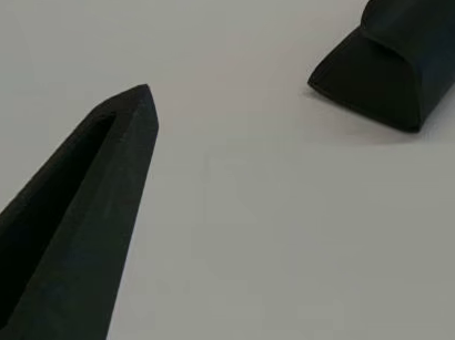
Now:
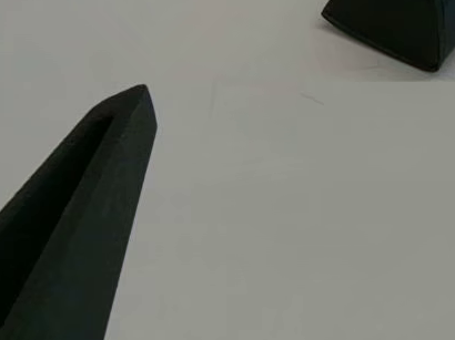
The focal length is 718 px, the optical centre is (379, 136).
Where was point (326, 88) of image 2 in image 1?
[313, 154]
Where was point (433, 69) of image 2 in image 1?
[414, 130]
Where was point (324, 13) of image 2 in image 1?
[310, 82]
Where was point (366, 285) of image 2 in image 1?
out of view
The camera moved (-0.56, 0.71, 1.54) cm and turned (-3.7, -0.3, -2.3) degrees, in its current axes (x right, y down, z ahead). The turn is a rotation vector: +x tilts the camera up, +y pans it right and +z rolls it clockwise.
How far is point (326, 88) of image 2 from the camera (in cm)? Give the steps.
Match in image 1: (313, 154)
Lens distortion: small
Corrected for the turn = (313, 154) rotated by (3.7, 0.3, 2.3) degrees = (317, 105)
Parallax in y = 105 − 88 = 17 px
Pixels from centre = 105 − 136 = -31 px
Depth = (focal length × move down − pixels from centre × move ahead) / parallax = (718 × 0.71 − (-31) × 1.54) / 17 = (509.78 − (-47.74)) / 17 = 557.52 / 17 = 32.8 cm
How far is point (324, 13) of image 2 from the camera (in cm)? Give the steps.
Match in image 1: (310, 82)
Lens distortion: small
Corrected for the turn = (310, 82) rotated by (3.7, 0.3, 2.3) degrees = (316, 32)
Parallax in y = 32 − 13 = 19 px
Pixels from centre = 32 − 136 = -104 px
Depth = (focal length × move down − pixels from centre × move ahead) / parallax = (718 × 0.71 − (-104) × 1.54) / 19 = (509.78 − (-160.16)) / 19 = 669.94 / 19 = 35.3 cm
